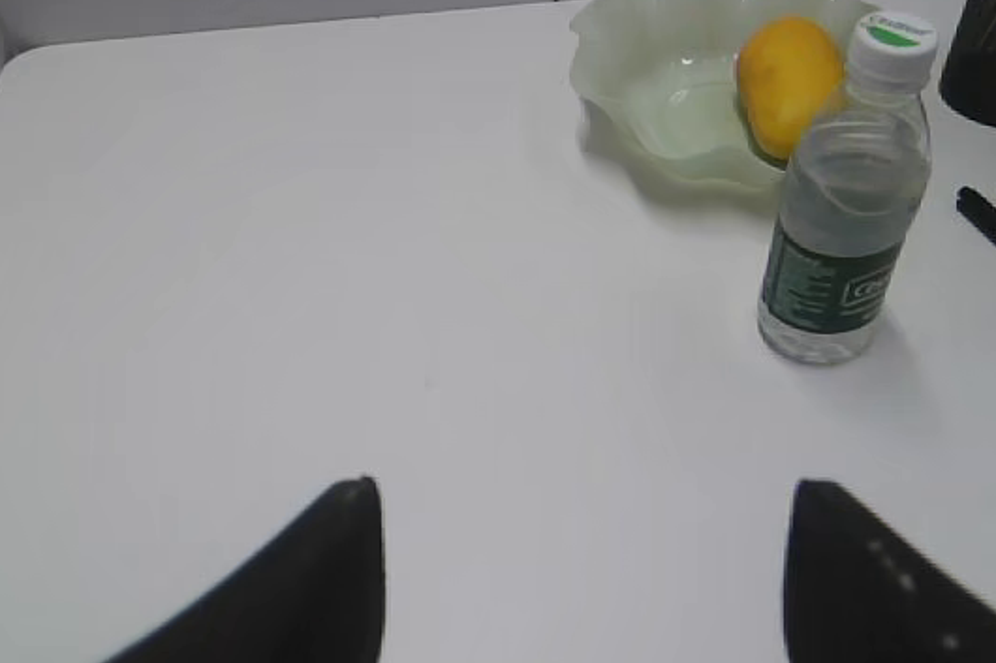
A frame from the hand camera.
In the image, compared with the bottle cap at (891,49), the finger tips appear lower.
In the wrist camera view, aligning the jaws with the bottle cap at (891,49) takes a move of 0.119 m to the right and 0.038 m up.
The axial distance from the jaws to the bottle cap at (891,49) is 0.257 m.
